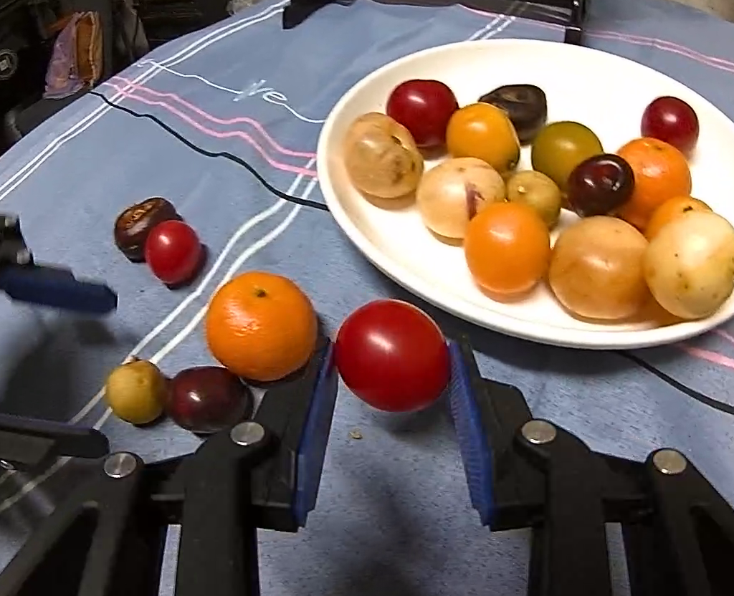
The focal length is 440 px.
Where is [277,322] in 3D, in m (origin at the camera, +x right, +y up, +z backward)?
(-0.033, -0.009, -0.160)

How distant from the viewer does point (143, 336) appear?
0.202m

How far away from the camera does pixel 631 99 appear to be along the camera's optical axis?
0.787 ft

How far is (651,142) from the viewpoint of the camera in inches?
6.72

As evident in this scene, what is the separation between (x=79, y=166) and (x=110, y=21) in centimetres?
183.0

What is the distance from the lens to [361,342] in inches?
4.54

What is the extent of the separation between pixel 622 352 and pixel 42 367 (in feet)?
0.928

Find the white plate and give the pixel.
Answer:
[371,236]

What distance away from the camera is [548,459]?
2.84 inches

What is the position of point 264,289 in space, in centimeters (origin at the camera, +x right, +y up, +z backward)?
(-3.9, 0.3, -16.5)

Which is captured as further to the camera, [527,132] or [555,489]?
[527,132]

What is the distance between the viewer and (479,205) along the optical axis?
18.0 centimetres

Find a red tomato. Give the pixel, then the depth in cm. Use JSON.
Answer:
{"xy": [393, 354], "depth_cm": 11.2}

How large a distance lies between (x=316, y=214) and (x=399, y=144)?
0.200 ft

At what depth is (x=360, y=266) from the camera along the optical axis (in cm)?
20.7

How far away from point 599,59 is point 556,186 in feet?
0.527

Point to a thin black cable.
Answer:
[228,155]

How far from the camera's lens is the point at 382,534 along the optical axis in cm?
13.3

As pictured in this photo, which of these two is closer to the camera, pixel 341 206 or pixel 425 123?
pixel 341 206

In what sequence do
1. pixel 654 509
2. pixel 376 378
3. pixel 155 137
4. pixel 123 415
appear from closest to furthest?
pixel 654 509
pixel 376 378
pixel 123 415
pixel 155 137
